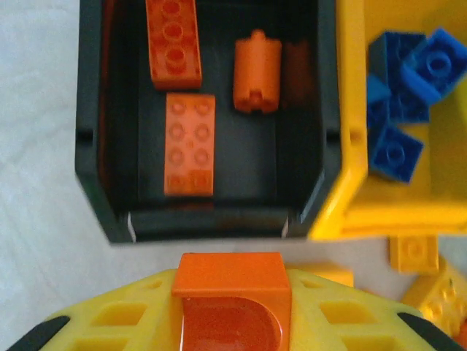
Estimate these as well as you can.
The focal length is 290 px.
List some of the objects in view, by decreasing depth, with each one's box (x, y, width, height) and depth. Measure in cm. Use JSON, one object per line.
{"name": "black plastic bin", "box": [75, 0, 266, 242], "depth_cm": 20.9}
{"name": "yellow toy brick", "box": [389, 235, 50, 38], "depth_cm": 20.7}
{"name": "yellow toy brick", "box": [402, 257, 65, 79], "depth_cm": 19.7}
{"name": "blue toy brick", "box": [368, 31, 61, 93], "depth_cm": 19.6}
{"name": "blue toy brick", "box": [367, 99, 23, 30], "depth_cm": 19.1}
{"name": "blue toy brick", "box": [368, 123, 55, 61], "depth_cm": 19.1}
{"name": "yellow toy brick", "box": [285, 262, 69, 25], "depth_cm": 18.3}
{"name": "orange toy brick", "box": [164, 94, 51, 102], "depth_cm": 18.3}
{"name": "orange toy brick", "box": [146, 0, 56, 90], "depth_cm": 18.2}
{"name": "orange cylindrical block", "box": [234, 30, 48, 83], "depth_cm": 18.0}
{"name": "blue toy brick", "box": [367, 75, 24, 30], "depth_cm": 17.7}
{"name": "blue toy brick", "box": [401, 29, 66, 76], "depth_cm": 17.5}
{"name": "yellow plastic bin", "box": [309, 0, 158, 240], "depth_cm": 16.7}
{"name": "orange toy brick", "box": [172, 253, 120, 98], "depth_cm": 7.7}

